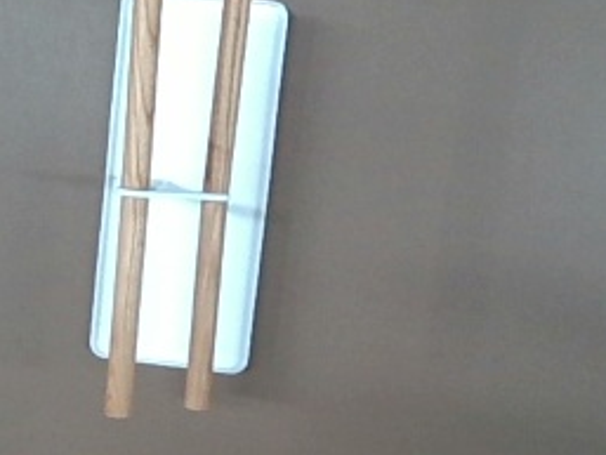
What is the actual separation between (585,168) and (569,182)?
1.4 cm

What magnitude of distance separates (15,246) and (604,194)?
15.21 inches

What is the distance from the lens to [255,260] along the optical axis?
1.941 ft

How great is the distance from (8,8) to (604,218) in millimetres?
408

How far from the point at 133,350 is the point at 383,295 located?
196mm

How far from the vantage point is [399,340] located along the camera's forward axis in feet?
2.00

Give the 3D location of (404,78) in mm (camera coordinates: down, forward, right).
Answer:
(-94, 597, 64)

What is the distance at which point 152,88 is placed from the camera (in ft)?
1.52

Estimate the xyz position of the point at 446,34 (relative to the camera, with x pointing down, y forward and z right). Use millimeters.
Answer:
(-122, 595, 90)

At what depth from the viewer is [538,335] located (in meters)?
0.61

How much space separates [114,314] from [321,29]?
0.24 metres

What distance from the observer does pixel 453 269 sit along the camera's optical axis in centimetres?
60.7

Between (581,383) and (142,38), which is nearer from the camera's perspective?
(142,38)

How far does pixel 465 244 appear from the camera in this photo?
60.6 cm

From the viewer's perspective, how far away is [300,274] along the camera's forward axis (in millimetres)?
604

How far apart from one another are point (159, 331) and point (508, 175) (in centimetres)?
24.6

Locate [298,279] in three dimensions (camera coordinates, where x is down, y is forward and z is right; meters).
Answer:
(0.035, 0.604, -0.004)

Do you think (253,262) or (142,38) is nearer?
(142,38)

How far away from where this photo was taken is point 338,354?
0.61 m

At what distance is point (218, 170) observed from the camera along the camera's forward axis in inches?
19.36
